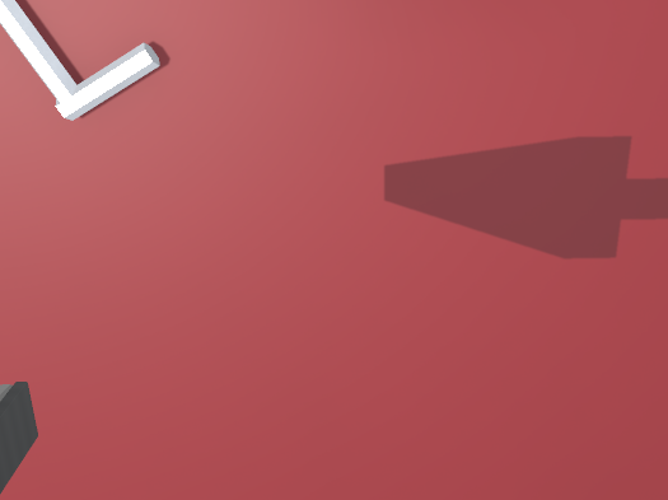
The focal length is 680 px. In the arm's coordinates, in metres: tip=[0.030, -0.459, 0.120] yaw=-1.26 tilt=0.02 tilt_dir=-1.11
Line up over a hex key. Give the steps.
Hex key: pixel (19, 23)
Where the gripper would land: (347, 166)
Offset right in the picture ~ -0.095 m
Offset up in the picture ~ 0.047 m
Picture right, in the arm's axes = (cos(yaw), sin(yaw)) = (cos(-1.26), sin(-1.26)) = (0.306, -0.952)
Picture up, in the arm's axes = (-sin(yaw), cos(yaw)) = (0.952, 0.306)
Move = offset right * picture right + offset up * picture up = -0.095 * (0.306, -0.952) + 0.047 * (0.952, 0.306) = (0.016, 0.105) m
Target = tip + move = (0.030, -0.459) + (0.016, 0.105) = (0.046, -0.354) m
Length of the move = sqrt(0.016**2 + 0.105**2) = 0.106 m
Lined up before moving (within 0.02 m)? 0.106 >= 0.02, so no
